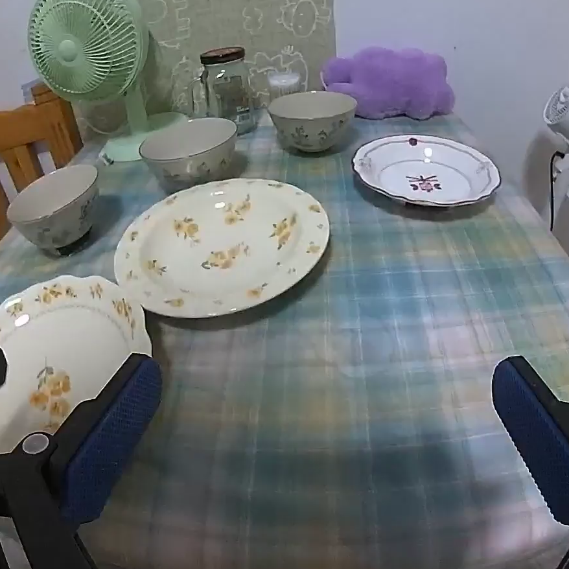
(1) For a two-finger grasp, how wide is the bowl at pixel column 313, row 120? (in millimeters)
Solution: 100 millimeters.
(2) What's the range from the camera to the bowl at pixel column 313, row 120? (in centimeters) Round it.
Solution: 49 centimeters.
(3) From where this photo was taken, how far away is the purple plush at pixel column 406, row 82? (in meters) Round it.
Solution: 0.62 meters.
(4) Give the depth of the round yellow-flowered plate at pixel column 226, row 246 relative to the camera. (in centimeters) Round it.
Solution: 39 centimeters.
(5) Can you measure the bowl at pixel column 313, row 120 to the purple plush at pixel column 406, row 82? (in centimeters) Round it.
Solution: 24 centimeters.
